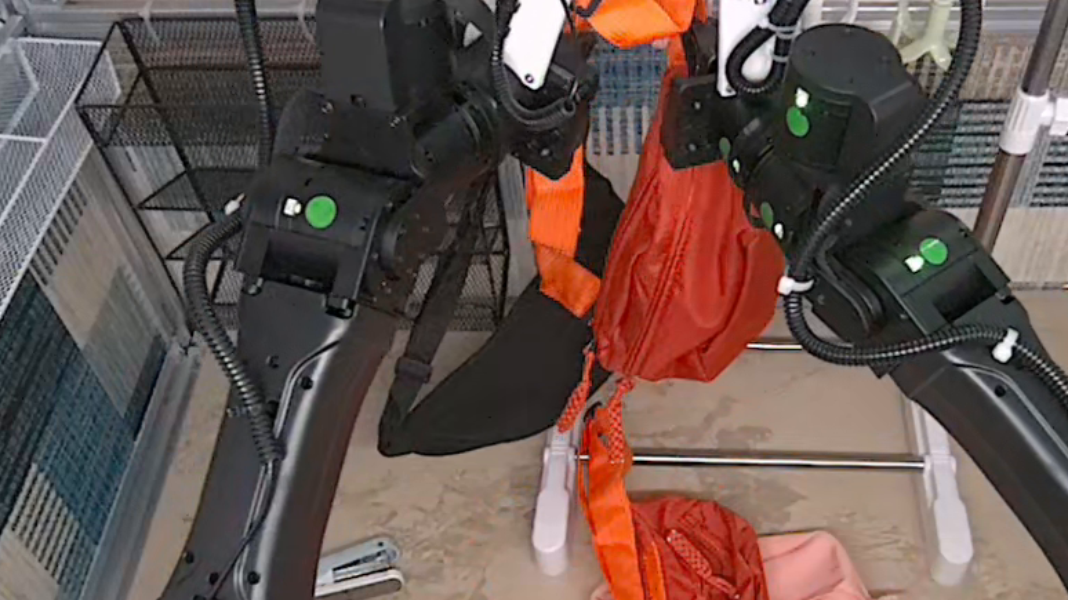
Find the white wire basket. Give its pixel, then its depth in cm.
(31, 126), 90.7 cm
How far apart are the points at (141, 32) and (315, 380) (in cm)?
63.4
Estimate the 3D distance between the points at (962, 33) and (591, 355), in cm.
46.4
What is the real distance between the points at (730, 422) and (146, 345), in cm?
67.9
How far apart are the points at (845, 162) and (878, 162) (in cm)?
2.6
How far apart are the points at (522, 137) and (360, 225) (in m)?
0.15
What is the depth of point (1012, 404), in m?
0.53
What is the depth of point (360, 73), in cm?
48.9
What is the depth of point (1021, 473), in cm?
53.9
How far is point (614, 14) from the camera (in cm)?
63.2
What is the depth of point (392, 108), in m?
0.50
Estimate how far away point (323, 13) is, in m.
0.47
